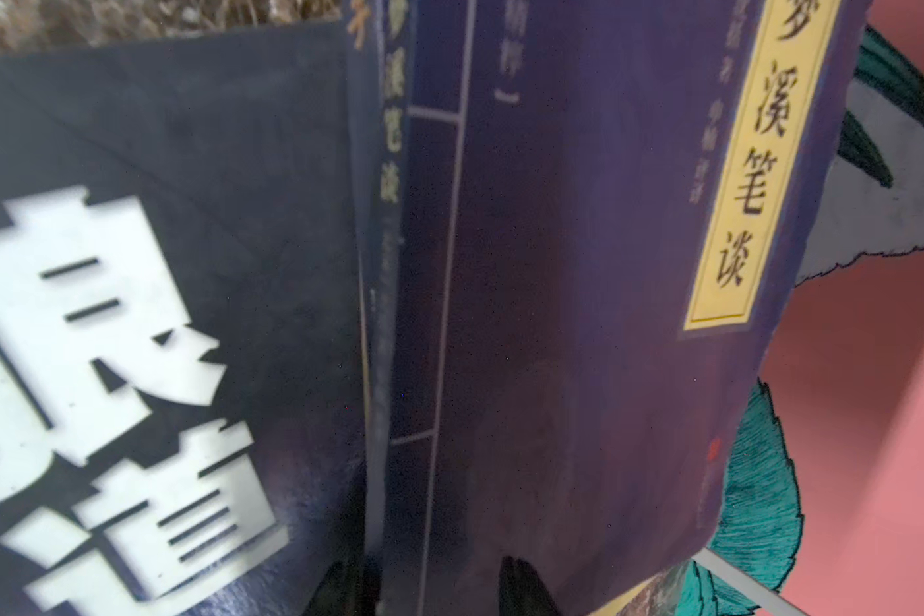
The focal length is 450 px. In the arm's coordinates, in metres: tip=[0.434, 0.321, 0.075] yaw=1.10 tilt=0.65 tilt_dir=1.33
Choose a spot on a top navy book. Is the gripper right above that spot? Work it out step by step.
Top navy book: pixel (587, 266)
Spot straight below the gripper: (419, 586)
Offset right in the image ≈ 0.036 m
Offset up in the image ≈ 0.061 m
Image right, in the arm's axes = (cos(yaw), sin(yaw)) = (cos(1.10), sin(1.10)) = (0.454, 0.891)
Image up, in the arm's axes = (-sin(yaw), cos(yaw)) = (-0.891, 0.454)
Move = offset right × image right + offset up × image up = 0.036 × (0.454, 0.891) + 0.061 × (-0.891, 0.454) = (-0.038, 0.060) m
New position = tip + move = (0.434, 0.321) + (-0.038, 0.060) = (0.396, 0.381) m
Length of the move = √((-0.038)² + 0.060²) = 0.071 m
Lined up (within 0.02 m)? 0.071 ≥ 0.02, so no
